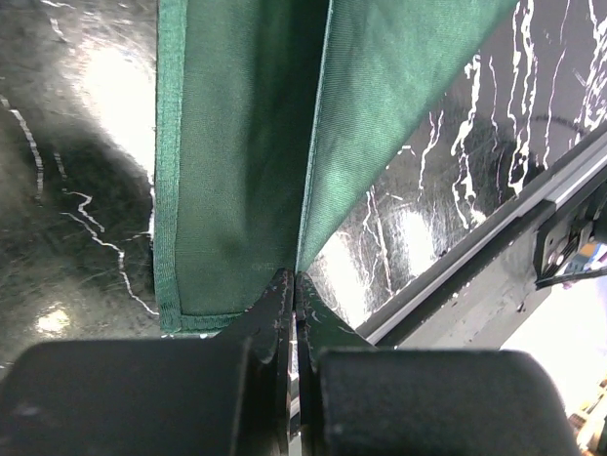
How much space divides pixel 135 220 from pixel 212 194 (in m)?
0.03

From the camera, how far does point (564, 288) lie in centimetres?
41.9

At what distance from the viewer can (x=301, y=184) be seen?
164mm

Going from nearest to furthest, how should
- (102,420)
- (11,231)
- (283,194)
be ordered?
(102,420) → (11,231) → (283,194)

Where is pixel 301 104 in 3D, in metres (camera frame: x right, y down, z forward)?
(-0.001, -0.049, 0.153)

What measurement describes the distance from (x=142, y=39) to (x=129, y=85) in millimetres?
14

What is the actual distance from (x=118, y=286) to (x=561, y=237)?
1.194 ft

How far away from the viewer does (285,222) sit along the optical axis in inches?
6.48

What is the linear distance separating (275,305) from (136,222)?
0.06 metres

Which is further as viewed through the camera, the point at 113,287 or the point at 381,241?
the point at 381,241

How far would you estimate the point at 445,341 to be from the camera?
29.6 centimetres

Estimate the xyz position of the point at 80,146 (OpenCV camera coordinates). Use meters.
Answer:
(-0.068, -0.025, 0.115)

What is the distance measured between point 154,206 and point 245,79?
0.183 feet

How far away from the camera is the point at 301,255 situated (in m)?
0.17

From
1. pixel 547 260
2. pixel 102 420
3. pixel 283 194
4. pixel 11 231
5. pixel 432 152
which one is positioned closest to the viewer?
pixel 102 420

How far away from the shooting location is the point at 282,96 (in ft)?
0.48

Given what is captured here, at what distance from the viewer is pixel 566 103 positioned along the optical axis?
0.932 feet

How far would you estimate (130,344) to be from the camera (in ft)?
0.11

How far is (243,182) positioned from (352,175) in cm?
5.7

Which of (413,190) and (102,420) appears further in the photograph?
(413,190)

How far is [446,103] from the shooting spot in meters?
0.21

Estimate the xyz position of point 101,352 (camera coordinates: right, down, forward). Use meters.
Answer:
(-0.018, 0.011, 0.033)

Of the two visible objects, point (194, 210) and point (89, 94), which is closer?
point (89, 94)
